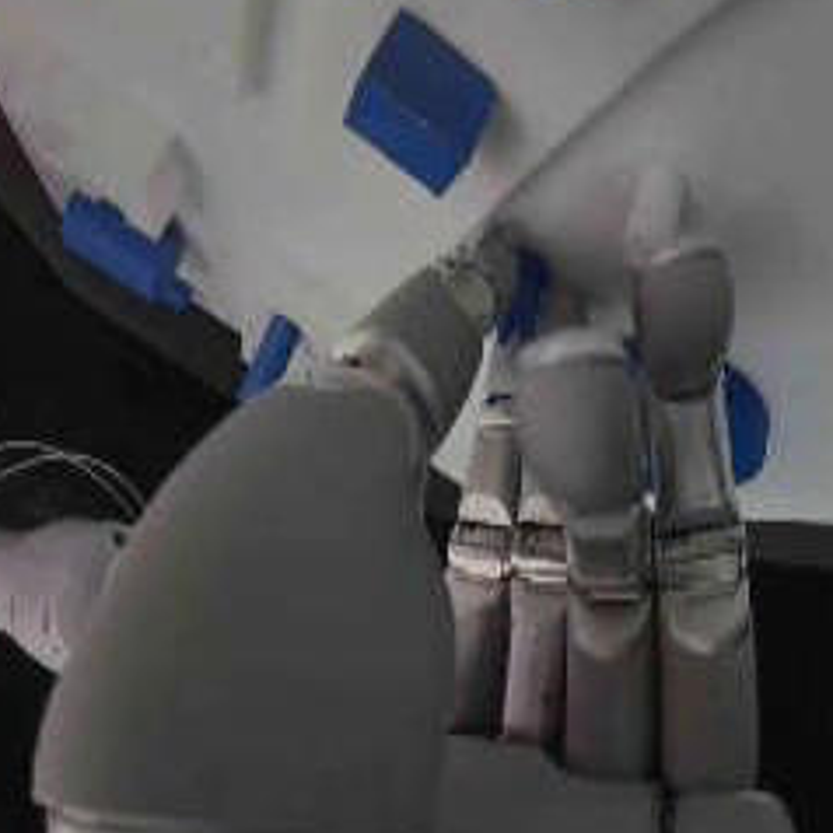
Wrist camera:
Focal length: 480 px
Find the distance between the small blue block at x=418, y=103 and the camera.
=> ~6.9 centimeters.
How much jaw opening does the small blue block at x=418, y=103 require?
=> ~2.0 centimeters.
